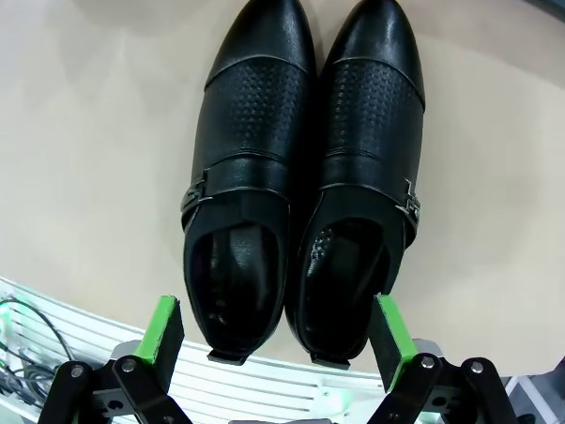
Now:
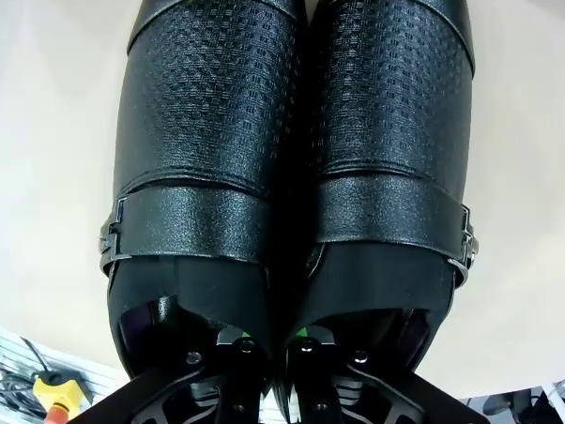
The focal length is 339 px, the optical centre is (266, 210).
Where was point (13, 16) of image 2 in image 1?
[113, 53]
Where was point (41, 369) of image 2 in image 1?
[66, 360]
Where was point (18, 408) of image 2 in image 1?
[34, 402]
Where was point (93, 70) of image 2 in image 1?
[175, 101]
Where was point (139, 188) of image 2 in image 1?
[218, 162]
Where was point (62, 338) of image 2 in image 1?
[113, 304]
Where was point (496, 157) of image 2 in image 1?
[445, 168]
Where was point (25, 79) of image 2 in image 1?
[121, 100]
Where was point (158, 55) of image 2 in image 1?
[228, 91]
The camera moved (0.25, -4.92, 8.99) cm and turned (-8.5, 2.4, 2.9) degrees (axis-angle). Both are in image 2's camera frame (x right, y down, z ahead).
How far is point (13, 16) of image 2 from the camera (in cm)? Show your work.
Same point in image 1: (113, 53)
Lens distortion: too large to triangulate
Estimated depth ≈ 14.5 cm
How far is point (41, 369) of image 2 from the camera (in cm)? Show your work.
Same point in image 1: (66, 360)
Lens distortion: too large to triangulate
Estimated depth ≈ 45.6 cm
